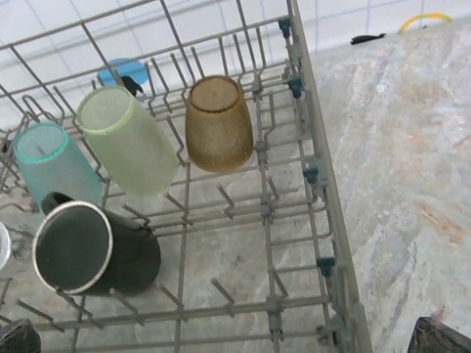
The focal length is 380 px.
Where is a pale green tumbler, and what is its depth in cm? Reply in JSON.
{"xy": [136, 153], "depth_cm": 38.2}
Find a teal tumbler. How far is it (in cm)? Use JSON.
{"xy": [53, 164], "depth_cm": 38.5}
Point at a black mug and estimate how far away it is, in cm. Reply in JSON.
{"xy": [90, 250], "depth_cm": 31.8}
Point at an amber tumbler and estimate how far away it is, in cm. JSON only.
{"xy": [218, 126], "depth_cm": 35.3}
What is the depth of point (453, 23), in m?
0.52
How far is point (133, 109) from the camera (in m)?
0.36
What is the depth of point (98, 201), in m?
0.46
